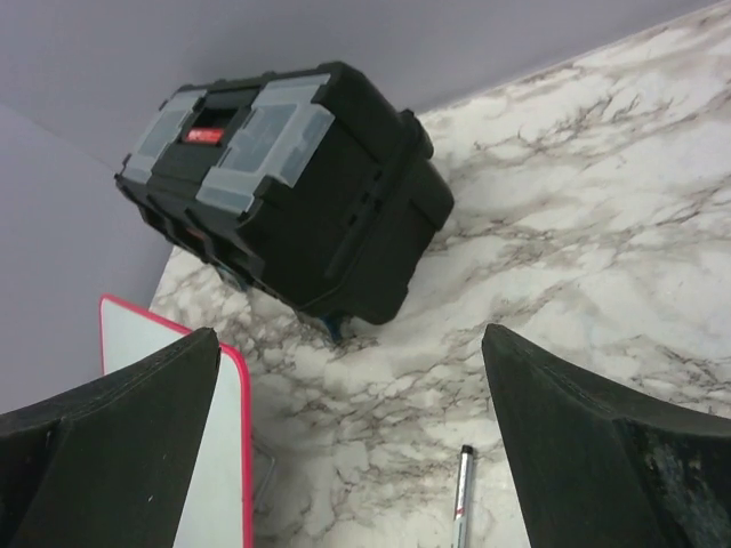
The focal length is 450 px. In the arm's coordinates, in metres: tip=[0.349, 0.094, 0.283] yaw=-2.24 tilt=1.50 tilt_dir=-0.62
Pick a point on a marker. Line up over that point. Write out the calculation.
Marker: pixel (468, 453)
Going straight down, the gripper lands at: (566, 473)
Offset right in the picture ≈ -0.072 m
Offset up in the picture ≈ 0.023 m
Picture right, in the arm's axes = (cos(yaw), sin(yaw)) = (cos(-2.24), sin(-2.24)) = (-0.620, -0.784)
Picture up, in the arm's axes = (-sin(yaw), cos(yaw)) = (0.784, -0.620)
Move = offset right · picture right + offset up · picture up = -0.072 · (-0.620, -0.784) + 0.023 · (0.784, -0.620) = (0.063, 0.042) m
New position = tip + move = (0.349, 0.094) + (0.063, 0.042) = (0.412, 0.136) m
Length of the move = √(0.063² + 0.042²) = 0.076 m
Lined up before the move (within 0.02 m)? 0.076 ≥ 0.02, so no
